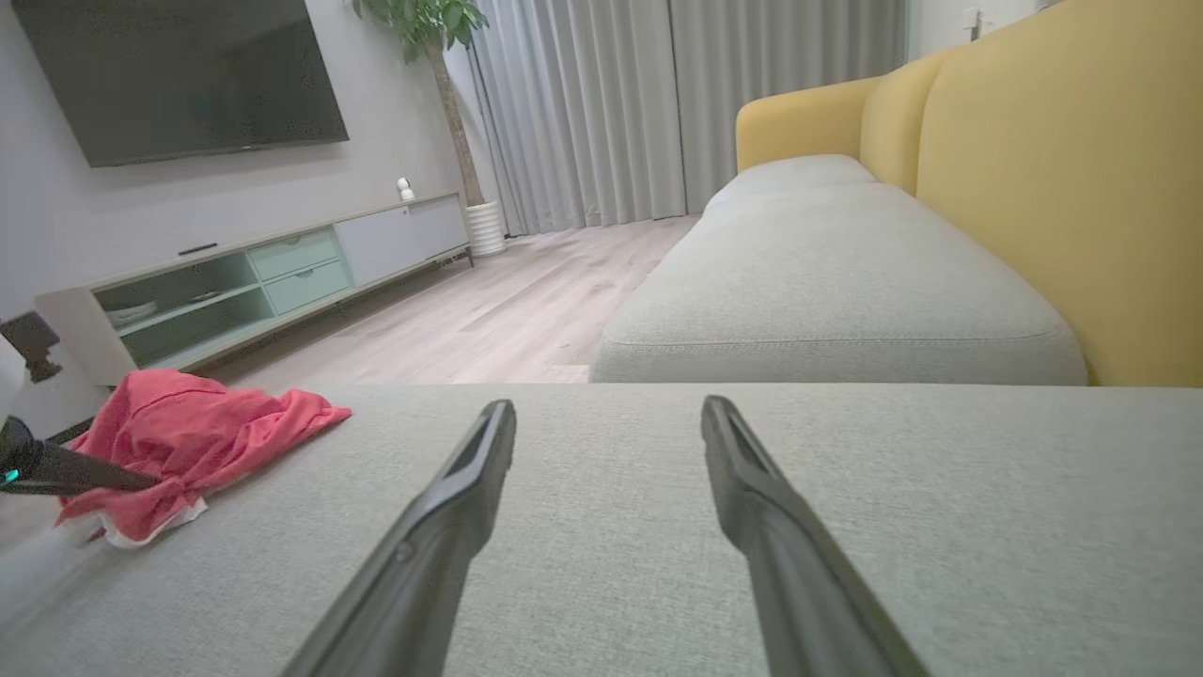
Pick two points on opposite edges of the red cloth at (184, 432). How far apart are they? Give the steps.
True size ≈ 11.0 cm
Edges: (146, 370), (218, 488)
Size in pixels = sqrt((218 - 146)^2 + (488 - 370)^2) = 138 px
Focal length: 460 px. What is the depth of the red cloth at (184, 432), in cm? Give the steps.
Depth = focal length * true size / size in pixels = 460 * 11.0 / 138 = 36.7 cm
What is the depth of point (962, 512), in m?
0.216
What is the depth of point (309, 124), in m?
2.389
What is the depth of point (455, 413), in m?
0.428
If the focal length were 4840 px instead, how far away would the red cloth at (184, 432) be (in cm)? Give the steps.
Depth = focal length * true size / size in pixels = 4840 * 11.0 / 138 = 385.8 cm
